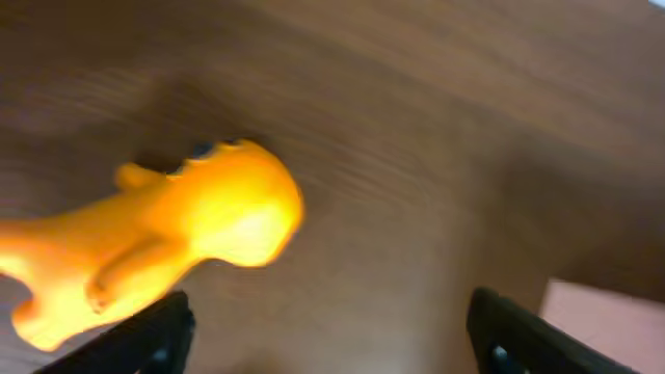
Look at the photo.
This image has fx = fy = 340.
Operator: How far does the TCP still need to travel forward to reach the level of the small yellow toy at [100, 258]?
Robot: Close to 4.9cm.
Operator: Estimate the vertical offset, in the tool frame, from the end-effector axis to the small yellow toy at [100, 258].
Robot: It's 2.2cm down in the gripper's frame.
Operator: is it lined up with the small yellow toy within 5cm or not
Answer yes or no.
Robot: No.
